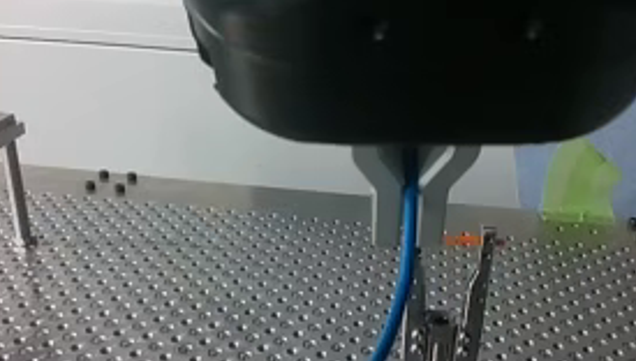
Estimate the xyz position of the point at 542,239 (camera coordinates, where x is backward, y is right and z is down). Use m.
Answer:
(-0.627, 0.204, 0.053)

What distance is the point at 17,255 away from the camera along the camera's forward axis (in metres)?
0.582

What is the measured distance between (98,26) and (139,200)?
2.038 ft

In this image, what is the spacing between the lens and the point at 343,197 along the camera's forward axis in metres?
0.703

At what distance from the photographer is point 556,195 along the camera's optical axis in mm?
693

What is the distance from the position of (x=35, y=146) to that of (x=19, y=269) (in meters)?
0.763

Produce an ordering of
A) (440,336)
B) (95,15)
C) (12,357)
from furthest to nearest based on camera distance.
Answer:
(95,15) > (12,357) > (440,336)

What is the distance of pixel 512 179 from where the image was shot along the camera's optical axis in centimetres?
100.5

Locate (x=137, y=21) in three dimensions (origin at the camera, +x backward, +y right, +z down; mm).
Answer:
(-1248, -311, -274)

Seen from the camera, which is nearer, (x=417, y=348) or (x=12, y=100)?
(x=417, y=348)

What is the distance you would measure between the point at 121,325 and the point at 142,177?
268mm

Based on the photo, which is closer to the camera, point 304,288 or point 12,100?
point 304,288

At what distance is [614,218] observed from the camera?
0.673 metres

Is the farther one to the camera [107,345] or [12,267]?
[12,267]

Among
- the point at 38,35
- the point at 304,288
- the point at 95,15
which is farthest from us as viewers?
the point at 95,15

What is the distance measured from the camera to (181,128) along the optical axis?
3.967ft

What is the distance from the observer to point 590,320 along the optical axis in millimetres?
509

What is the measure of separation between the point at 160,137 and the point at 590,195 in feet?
2.496

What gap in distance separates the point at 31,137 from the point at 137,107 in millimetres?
209

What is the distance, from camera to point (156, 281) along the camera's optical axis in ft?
1.806

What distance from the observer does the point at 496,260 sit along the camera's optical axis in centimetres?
59.0

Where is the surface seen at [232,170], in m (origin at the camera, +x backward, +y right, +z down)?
(-1.223, -0.147, -0.018)

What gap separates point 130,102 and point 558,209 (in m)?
0.775
